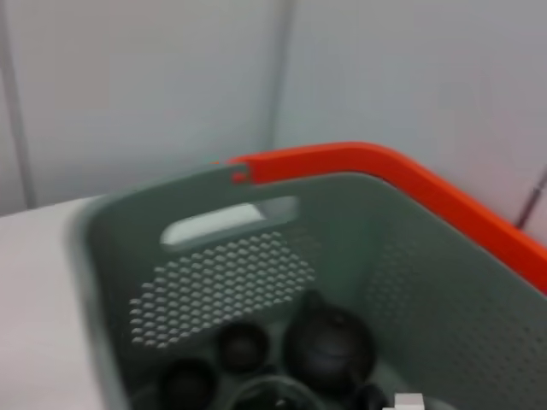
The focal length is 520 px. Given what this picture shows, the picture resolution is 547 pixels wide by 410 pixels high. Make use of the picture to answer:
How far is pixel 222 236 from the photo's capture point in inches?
16.21

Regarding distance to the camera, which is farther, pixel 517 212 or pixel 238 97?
pixel 238 97

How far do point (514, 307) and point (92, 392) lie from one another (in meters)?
0.333

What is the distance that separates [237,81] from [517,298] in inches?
18.86

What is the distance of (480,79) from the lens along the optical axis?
454mm

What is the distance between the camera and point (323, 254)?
1.570 ft

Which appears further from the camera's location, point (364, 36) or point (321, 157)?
point (364, 36)

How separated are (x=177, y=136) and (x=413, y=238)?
0.407 m

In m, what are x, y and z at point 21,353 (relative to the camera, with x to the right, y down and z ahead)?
(-0.222, 0.125, 0.451)

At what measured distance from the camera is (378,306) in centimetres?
48.3

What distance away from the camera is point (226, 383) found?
450mm

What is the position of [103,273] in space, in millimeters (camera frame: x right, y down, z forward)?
(-113, 42, 337)

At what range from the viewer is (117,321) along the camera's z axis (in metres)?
0.378

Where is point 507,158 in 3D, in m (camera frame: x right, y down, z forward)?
(0.196, -0.043, 0.448)

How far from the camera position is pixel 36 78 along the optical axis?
58.9 cm

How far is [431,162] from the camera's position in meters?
0.525

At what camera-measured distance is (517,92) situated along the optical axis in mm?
426

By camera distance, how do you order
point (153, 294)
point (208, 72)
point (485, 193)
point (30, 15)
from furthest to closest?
1. point (208, 72)
2. point (30, 15)
3. point (485, 193)
4. point (153, 294)

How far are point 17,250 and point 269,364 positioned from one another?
29.7cm

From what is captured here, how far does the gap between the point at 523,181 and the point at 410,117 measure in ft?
0.462

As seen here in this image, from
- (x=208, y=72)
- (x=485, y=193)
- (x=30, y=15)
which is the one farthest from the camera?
(x=208, y=72)

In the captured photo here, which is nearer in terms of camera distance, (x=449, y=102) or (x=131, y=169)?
(x=449, y=102)

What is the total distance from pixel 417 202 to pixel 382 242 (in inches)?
2.31
